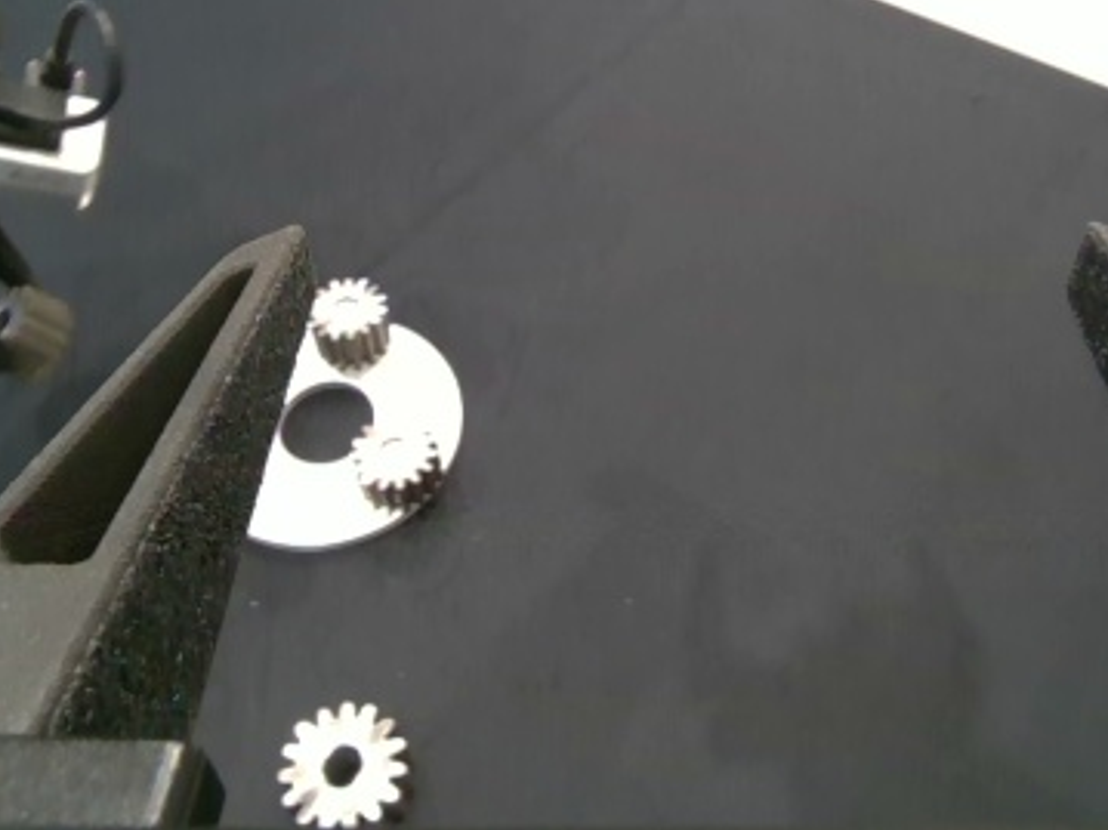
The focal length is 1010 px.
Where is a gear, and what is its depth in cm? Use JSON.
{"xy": [344, 769], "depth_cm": 41.8}
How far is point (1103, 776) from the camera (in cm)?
42.7
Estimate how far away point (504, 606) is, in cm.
46.9
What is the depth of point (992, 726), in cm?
43.9
